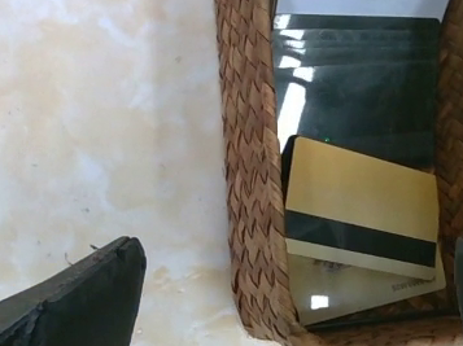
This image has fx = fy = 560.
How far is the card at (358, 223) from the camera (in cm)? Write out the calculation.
Real size ~ 5.3 cm
Edge pixels: (350, 266), (371, 156)
Apparent size = sqrt((371 - 350)**2 + (266 - 156)**2) = 112 px
Depth = focal length * real size / apparent size = 560 * 5.3 / 112 = 26.5 cm
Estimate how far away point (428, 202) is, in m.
0.28
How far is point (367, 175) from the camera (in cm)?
26.8
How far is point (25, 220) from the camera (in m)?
0.23
